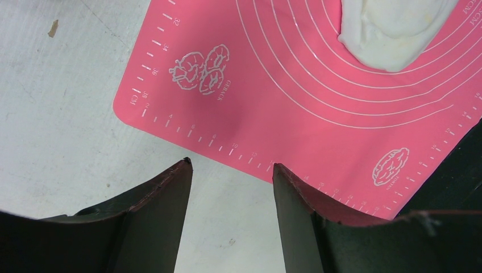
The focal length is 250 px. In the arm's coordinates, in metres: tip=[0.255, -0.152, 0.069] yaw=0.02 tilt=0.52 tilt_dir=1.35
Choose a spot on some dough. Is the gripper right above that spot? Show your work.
Dough: pixel (390, 28)
Going straight down, the gripper lands at: (224, 132)
Offset right in the image ≈ 0.127 m
Offset up in the image ≈ 0.080 m
Image right, in the arm's axes = (cos(yaw), sin(yaw)) = (cos(0.02), sin(0.02)) = (1.000, 0.020)
Image up, in the arm's axes = (-sin(yaw), cos(yaw)) = (-0.020, 1.000)
Move = offset right * image right + offset up * image up = 0.127 * (1.000, 0.020) + 0.080 * (-0.020, 1.000) = (0.125, 0.083) m
New position = tip + move = (0.255, -0.152) + (0.125, 0.083) = (0.380, -0.069) m
Distance to move = sqrt(0.125^2 + 0.083^2) = 0.150 m
Lined up (within 0.02 m)? 0.150 >= 0.02, so no
